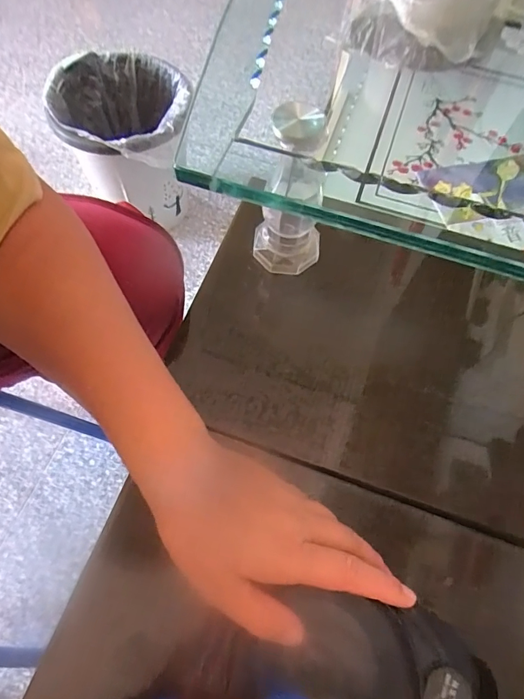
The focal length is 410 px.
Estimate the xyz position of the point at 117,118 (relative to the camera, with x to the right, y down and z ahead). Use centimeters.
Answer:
(-30.6, -48.7, 88.0)

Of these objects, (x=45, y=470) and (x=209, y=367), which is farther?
(x=45, y=470)

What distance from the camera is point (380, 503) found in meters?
0.368

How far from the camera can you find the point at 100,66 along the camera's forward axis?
0.821 meters

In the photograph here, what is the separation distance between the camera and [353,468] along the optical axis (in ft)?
1.261

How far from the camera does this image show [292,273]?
0.486m

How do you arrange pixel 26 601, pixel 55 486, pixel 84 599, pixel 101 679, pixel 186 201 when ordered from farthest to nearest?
pixel 186 201, pixel 55 486, pixel 26 601, pixel 84 599, pixel 101 679

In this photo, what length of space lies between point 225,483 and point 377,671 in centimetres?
14.6

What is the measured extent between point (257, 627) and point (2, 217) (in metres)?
0.290

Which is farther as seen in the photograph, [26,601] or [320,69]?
[320,69]

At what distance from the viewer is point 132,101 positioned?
0.873 m

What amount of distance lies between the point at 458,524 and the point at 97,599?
1.304ft

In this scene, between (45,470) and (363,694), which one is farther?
(45,470)

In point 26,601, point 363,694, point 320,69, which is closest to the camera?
point 363,694

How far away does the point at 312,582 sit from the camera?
243 millimetres

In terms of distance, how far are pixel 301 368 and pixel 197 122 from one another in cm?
97.4

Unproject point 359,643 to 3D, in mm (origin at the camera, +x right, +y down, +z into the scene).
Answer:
(61, 185, 252)

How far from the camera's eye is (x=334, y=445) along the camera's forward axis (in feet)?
1.301

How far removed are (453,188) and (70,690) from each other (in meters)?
0.754

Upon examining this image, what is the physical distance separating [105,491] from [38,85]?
1.224 metres

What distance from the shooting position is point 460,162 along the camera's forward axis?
2.213 ft

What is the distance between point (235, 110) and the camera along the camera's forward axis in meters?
1.163

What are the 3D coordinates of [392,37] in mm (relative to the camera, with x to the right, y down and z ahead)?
(225, -535, 734)
